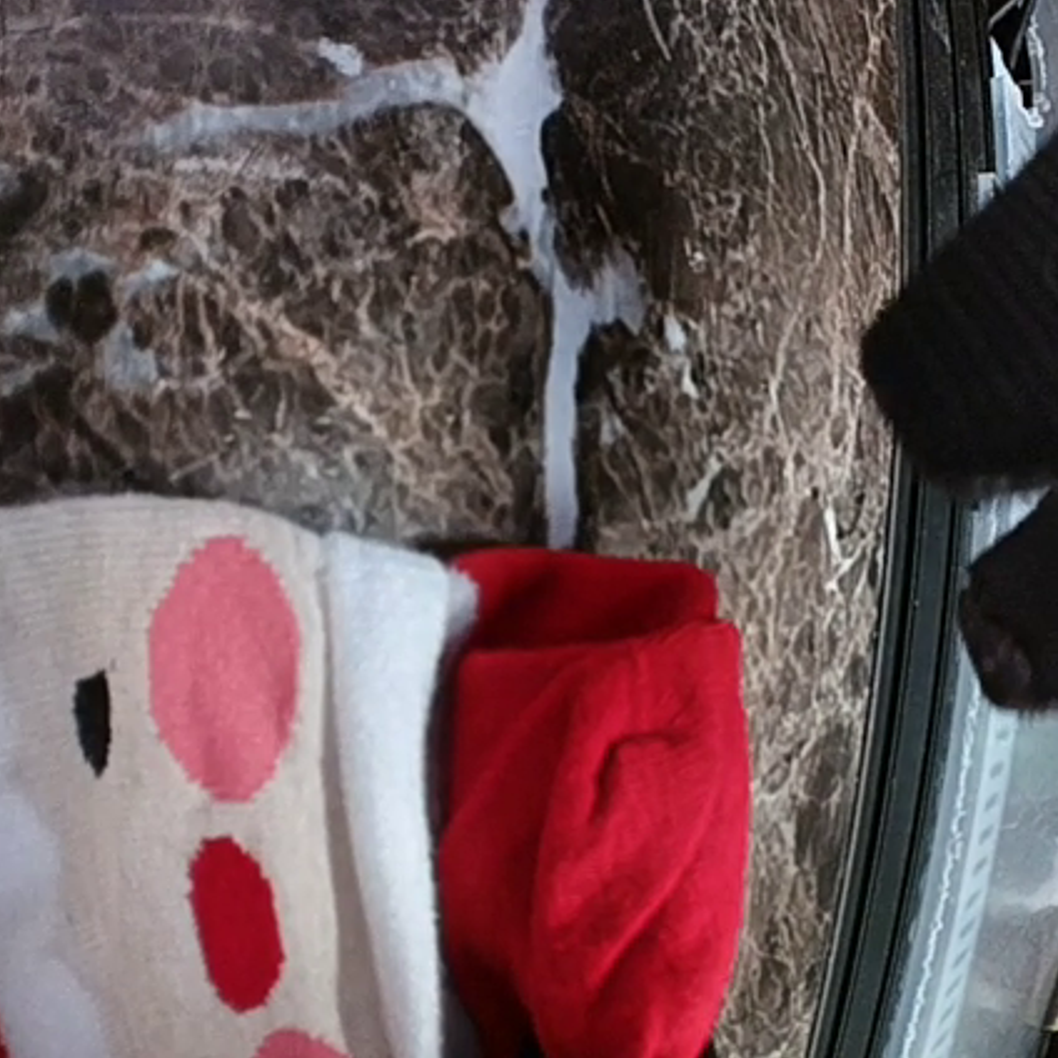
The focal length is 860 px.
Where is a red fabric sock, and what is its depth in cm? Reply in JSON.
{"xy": [600, 764], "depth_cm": 7.5}
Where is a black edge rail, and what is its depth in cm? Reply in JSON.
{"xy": [944, 46], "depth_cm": 19.7}
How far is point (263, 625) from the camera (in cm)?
6.7
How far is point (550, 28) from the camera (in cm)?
9.0
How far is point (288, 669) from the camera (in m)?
0.07
